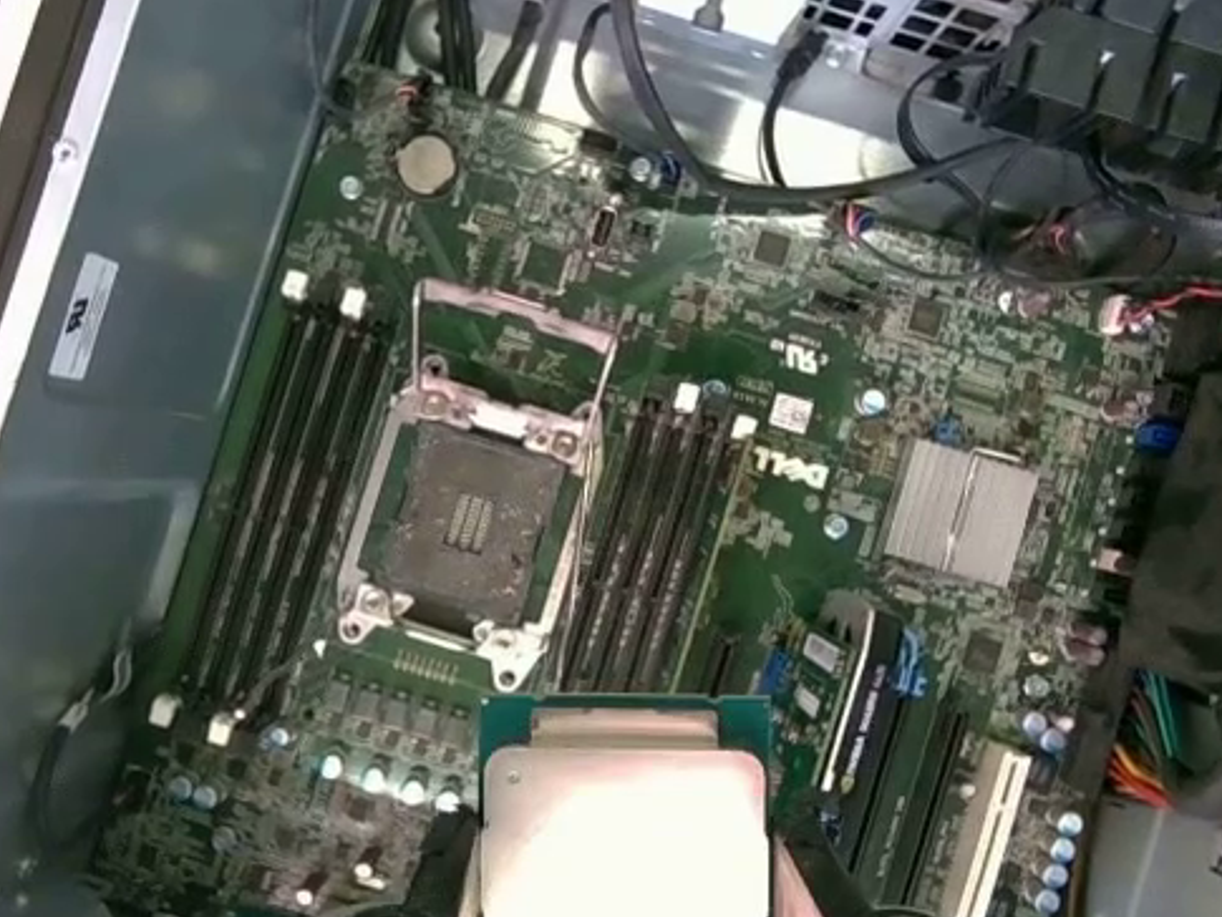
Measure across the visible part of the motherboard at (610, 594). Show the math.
True size: about 30.7 cm
Opposite edges: (214, 477), (1076, 732)
Apparent size = sqrt((1076 - 214)^2 + (732 - 477)^2) = 899 px
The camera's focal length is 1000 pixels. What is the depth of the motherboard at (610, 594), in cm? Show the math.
Depth = focal length * true size / apparent size = 1000 * 30.7 / 899 = 34.1 cm
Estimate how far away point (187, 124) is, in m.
0.25
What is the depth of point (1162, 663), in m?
0.29
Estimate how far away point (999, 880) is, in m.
0.34
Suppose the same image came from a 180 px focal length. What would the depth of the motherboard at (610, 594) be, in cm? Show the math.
Depth = focal length * true size / apparent size = 180 * 30.7 / 899 = 6.1 cm
